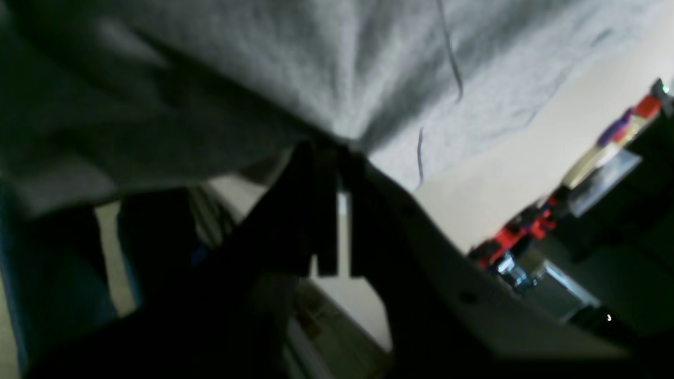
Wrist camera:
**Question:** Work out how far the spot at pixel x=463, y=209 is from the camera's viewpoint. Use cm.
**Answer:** About 36.9 centimetres.

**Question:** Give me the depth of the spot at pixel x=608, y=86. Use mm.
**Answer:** 380 millimetres or so.

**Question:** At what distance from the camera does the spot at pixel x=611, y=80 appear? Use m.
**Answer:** The depth is 0.368 metres.

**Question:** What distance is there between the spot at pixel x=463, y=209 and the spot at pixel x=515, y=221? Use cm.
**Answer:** About 32.1 centimetres apart.

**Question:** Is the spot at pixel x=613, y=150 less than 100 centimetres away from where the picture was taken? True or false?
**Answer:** true

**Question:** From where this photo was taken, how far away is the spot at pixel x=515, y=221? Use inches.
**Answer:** Roughly 24.3 inches from the viewpoint.

